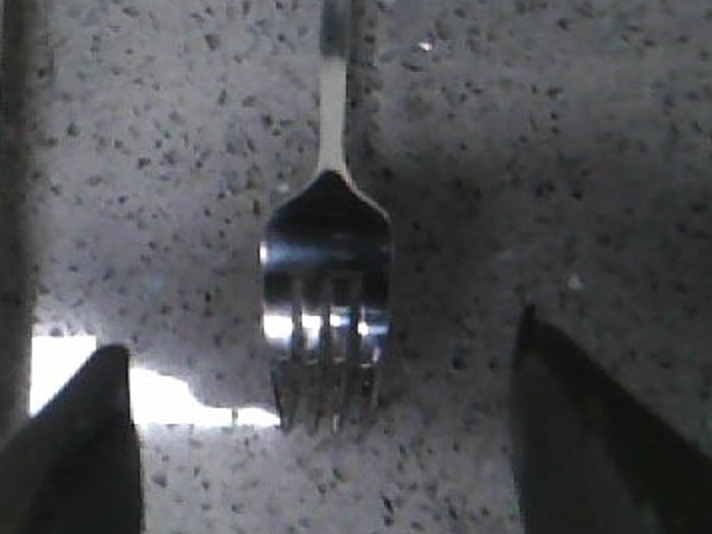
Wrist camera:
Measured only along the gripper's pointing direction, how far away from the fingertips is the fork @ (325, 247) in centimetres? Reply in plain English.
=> 6.6 cm ahead.
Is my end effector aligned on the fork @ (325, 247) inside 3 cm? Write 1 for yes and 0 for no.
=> 1
